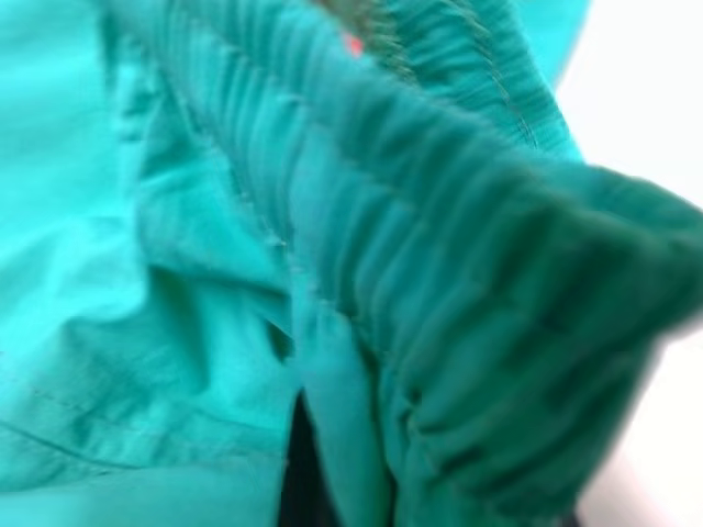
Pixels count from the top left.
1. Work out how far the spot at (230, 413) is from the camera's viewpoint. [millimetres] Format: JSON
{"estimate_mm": 97}
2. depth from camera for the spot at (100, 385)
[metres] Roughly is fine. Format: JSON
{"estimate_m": 0.10}
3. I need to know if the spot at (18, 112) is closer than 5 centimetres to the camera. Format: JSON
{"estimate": false}
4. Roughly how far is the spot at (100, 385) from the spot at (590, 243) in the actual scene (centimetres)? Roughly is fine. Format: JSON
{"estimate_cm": 10}
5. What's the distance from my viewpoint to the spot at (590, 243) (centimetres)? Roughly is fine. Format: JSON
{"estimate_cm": 7}
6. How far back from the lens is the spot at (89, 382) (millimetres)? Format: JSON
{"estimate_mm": 95}
